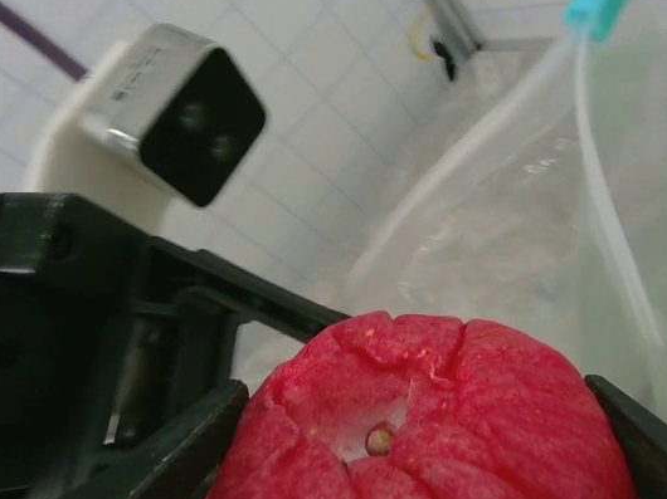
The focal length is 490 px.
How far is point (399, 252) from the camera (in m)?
0.602
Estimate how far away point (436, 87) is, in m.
0.810
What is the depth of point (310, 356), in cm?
8.7
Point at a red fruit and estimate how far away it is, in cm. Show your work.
Pixel: (410, 420)
Edge pixels: (242, 419), (605, 419)
Size in pixels = 605 - 242 = 363 px
True size ≈ 6.0 cm
Distance from the camera = focal length · true size / size in pixels = 490 · 6.0 / 363 = 8.1 cm
